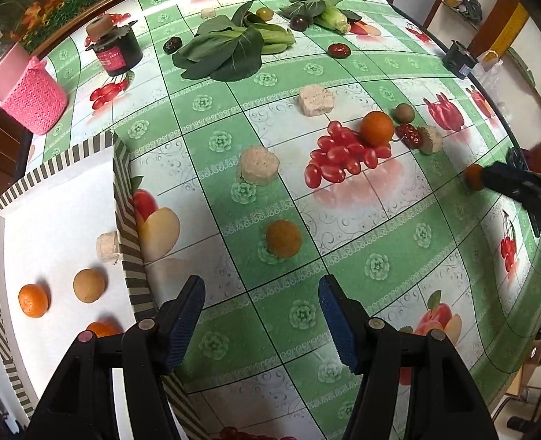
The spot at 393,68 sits 22.1 cm from the camera.
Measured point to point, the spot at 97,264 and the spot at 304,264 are 16.5 cm apart.
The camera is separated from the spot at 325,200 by 16.8 cm.
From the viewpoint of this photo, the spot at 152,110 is 18.3 cm away.
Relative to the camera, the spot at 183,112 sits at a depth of 18.3 cm.
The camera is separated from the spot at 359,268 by 15.8 cm.
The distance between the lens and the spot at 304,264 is 15.7 cm.
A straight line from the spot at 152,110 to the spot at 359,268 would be 23.5 cm long.
